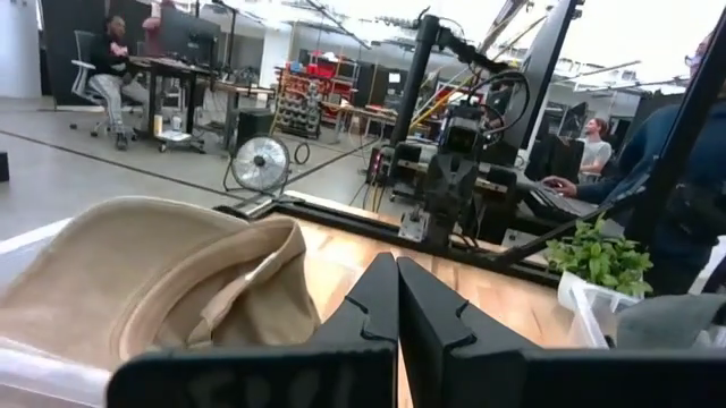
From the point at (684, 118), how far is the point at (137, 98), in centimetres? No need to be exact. approx. 382 cm
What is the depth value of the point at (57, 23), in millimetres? approx. 3115 mm
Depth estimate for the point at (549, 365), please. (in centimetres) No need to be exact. approx. 4 cm
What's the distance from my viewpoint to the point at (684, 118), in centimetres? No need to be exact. approx. 59 cm
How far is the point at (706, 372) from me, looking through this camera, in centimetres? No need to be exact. approx. 4 cm
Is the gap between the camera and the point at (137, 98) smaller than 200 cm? no
